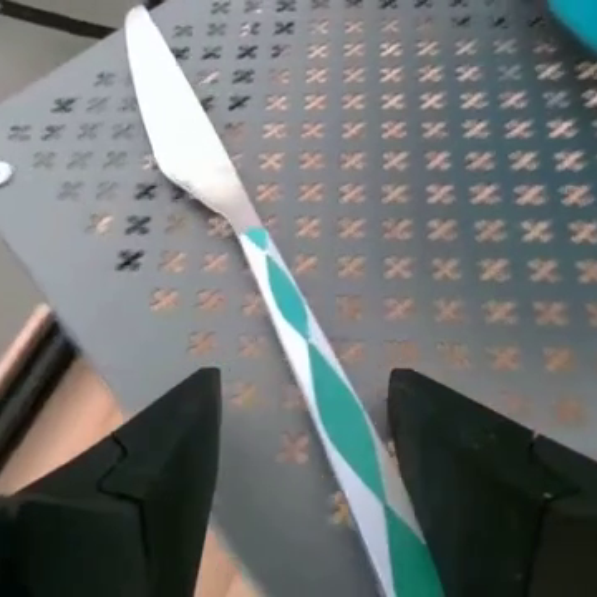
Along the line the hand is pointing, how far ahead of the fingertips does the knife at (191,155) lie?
Roughly 5.7 centimeters.
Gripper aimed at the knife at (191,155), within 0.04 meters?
No.
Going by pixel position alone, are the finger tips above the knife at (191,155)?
No.
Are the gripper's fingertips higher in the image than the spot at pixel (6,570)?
Yes.
